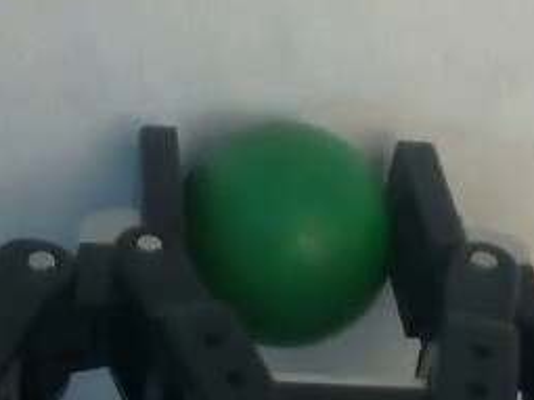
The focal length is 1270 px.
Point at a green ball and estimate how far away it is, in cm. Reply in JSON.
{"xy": [285, 204], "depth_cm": 23.4}
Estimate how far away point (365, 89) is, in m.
0.26
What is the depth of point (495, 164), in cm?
26.5
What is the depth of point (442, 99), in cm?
25.8
